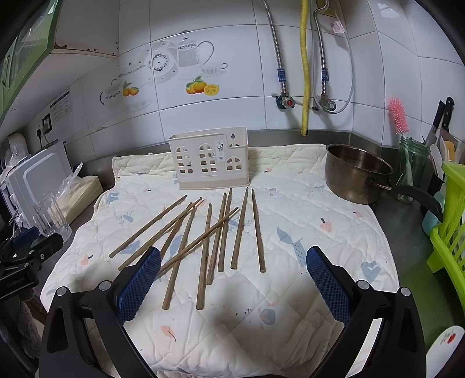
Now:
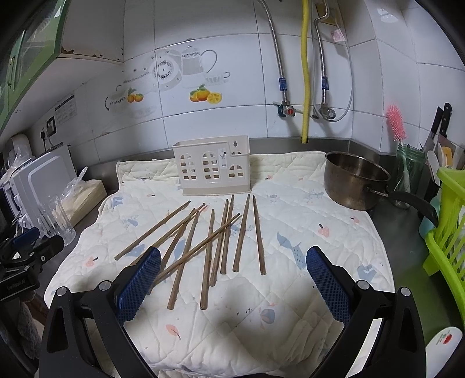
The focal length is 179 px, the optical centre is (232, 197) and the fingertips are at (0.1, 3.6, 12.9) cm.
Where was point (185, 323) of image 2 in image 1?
[181, 324]
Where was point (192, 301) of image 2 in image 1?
[188, 300]
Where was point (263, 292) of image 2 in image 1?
[263, 291]
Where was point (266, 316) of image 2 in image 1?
[266, 316]
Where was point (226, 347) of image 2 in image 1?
[224, 349]
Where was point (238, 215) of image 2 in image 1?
[236, 209]
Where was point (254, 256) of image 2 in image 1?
[254, 252]
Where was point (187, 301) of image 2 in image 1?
[182, 300]
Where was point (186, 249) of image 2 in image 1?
[182, 245]
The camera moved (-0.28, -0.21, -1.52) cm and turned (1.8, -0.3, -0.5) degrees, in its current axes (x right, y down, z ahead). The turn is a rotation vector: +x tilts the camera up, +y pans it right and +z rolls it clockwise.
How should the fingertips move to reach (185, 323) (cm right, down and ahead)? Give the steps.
Match in image 1: (181, 324)
Lens distortion: too large to triangulate
Depth ≈ 18.5 cm
Right of the camera ≈ -6.1 cm
Down from the camera ≈ 16.3 cm
Offset = (right, down, depth) − fingertips = (-6.1, 16.3, 18.5) − (0.1, 3.6, 12.9) = (-6.2, 12.7, 5.6) cm
Between the fingers? no
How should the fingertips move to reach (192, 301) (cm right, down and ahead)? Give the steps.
Match in image 1: (188, 300)
Lens distortion: too large to triangulate
Depth ≈ 21.7 cm
Right of the camera ≈ -5.5 cm
Down from the camera ≈ 14.5 cm
Offset = (right, down, depth) − fingertips = (-5.5, 14.5, 21.7) − (0.1, 3.6, 12.9) = (-5.6, 10.9, 8.8) cm
Between the fingers? no
